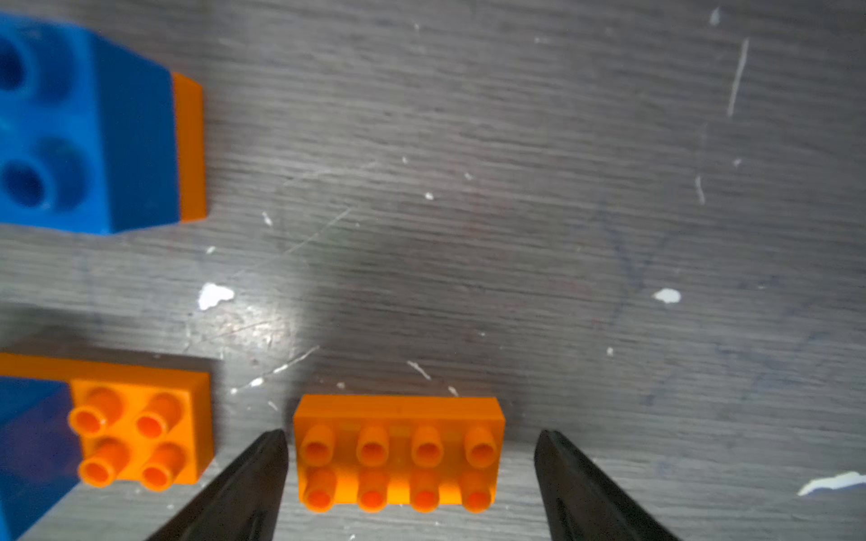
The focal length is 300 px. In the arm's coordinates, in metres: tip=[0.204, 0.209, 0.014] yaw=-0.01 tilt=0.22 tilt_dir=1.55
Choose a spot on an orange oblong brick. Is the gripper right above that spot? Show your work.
Orange oblong brick: at (398, 453)
Going straight down, the gripper lands at: (421, 444)
Gap right in the image ≈ -0.006 m
Gap up in the image ≈ 0.002 m
Image right, in the arm's axes = (cos(yaw), sin(yaw)) = (cos(-0.01), sin(-0.01)) = (1.000, -0.010)
Image up, in the arm's axes = (-sin(yaw), cos(yaw)) = (0.010, 1.000)
Move = gap right × image right + gap up × image up = -0.006 × (1.000, -0.010) + 0.002 × (0.010, 1.000) = (-0.006, 0.002) m
Target = tip + move = (0.204, 0.209) + (-0.006, 0.002) = (0.198, 0.211) m
Length of the move = √((-0.006)² + 0.002²) = 0.006 m
Lined up (within 0.02 m)? 0.006 < 0.02, so yes
